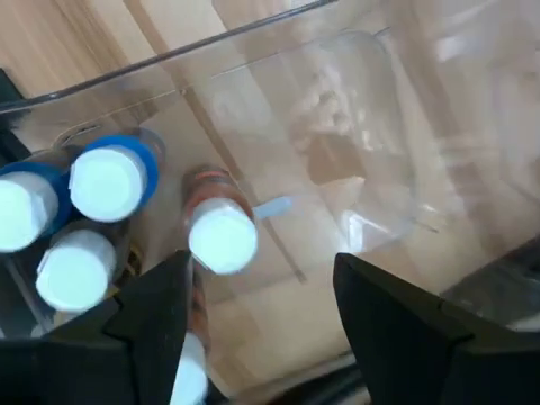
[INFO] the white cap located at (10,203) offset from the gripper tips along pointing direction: 2.5 cm
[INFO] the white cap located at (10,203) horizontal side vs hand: left
